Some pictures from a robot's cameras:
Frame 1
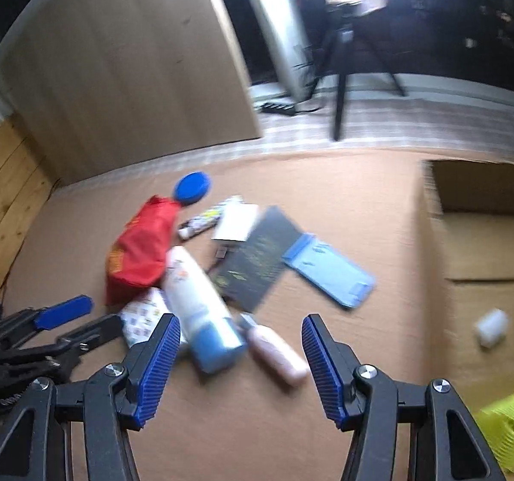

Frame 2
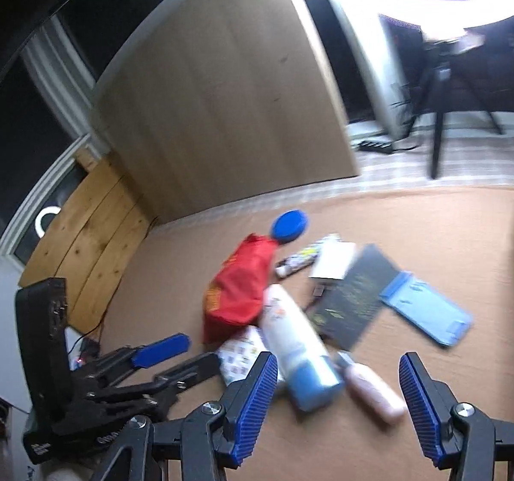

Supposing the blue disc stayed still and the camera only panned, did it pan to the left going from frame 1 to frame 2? yes
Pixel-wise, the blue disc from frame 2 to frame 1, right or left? left
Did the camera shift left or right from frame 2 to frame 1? right
